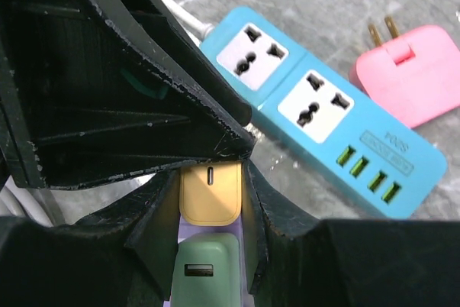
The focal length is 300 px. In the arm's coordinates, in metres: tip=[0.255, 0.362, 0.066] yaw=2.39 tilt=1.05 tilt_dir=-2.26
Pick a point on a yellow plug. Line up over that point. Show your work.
Yellow plug: pixel (210, 187)
Where the gripper would land: (210, 166)
Error right in the image ~ 0.002 m
Error up in the image ~ -0.010 m
Image right, in the arm's axes = (cos(yaw), sin(yaw)) = (cos(2.39), sin(2.39)) = (-0.731, 0.683)
Image up, in the arm's axes = (-sin(yaw), cos(yaw)) = (-0.683, -0.731)
Move = error right * image right + error up * image up = 0.002 * (-0.731, 0.683) + (-0.010) * (-0.683, -0.731) = (0.005, 0.009) m
Target = tip + move = (0.255, 0.362) + (0.005, 0.009) = (0.260, 0.371) m
Distance to move = sqrt(0.005**2 + 0.009**2) = 0.010 m
Lined up before the move (within 0.02 m)? 0.010 < 0.02, so yes
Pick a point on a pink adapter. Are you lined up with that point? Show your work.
Pink adapter: pixel (410, 75)
Where the gripper would land: (210, 166)
Error right in the image ~ 0.122 m
Error up in the image ~ 0.059 m
Image right, in the arm's axes = (cos(yaw), sin(yaw)) = (cos(2.39), sin(2.39)) = (-0.731, 0.683)
Image up, in the arm's axes = (-sin(yaw), cos(yaw)) = (-0.683, -0.731)
Move = error right * image right + error up * image up = 0.122 * (-0.731, 0.683) + 0.059 * (-0.683, -0.731) = (-0.129, 0.040) m
Target = tip + move = (0.255, 0.362) + (-0.129, 0.040) = (0.126, 0.402) m
Distance to move = sqrt((-0.129)**2 + 0.040**2) = 0.135 m
Lined up (within 0.02 m)? 0.135 >= 0.02, so no
